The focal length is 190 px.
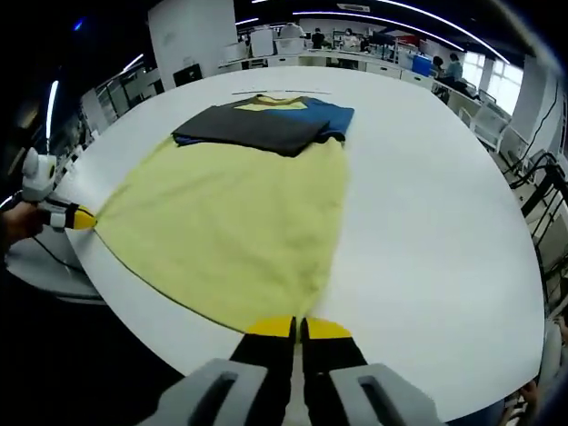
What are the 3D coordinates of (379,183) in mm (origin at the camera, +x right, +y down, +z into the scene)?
(103, -33, 189)

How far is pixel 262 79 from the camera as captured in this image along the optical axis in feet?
1.99

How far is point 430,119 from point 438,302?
0.45 meters

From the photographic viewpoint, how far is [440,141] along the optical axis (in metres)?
0.26

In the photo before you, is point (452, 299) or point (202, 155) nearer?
point (452, 299)

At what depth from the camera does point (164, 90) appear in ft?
7.34

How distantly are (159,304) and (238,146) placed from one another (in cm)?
22.1

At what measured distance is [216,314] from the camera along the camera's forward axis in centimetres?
12.0

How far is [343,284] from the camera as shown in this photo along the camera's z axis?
0.13m

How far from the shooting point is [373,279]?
12.6 cm

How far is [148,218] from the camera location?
0.19m

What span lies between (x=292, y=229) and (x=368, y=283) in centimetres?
7.6

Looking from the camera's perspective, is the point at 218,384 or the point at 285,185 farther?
the point at 285,185

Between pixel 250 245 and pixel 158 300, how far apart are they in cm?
9.9

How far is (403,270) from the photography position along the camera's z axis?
0.413 ft

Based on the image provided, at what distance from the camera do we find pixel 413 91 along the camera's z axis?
52.8 cm

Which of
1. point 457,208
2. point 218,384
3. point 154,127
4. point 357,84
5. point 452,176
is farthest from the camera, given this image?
point 357,84

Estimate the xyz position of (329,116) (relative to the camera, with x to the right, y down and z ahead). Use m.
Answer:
(0.075, -0.168, 0.294)

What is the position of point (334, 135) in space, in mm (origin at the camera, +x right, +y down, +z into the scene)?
(66, -105, 236)

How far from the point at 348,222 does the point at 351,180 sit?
2.24 inches

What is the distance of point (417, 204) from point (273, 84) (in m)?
0.56

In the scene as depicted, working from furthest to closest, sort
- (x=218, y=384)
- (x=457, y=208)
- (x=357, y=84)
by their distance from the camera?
(x=357, y=84)
(x=457, y=208)
(x=218, y=384)

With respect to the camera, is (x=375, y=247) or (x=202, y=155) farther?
(x=202, y=155)
